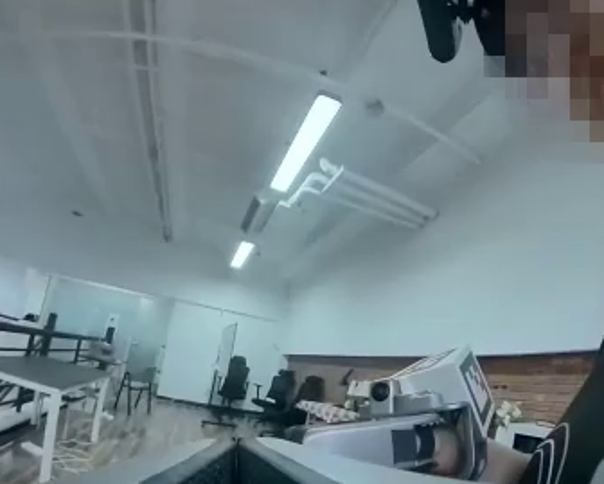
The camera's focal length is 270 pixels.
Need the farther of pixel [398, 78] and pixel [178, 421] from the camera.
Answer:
pixel [178, 421]
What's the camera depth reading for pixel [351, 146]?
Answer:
about 2.69 m
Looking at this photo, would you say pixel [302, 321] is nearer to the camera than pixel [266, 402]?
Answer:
no
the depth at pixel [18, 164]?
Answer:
about 2.93 m
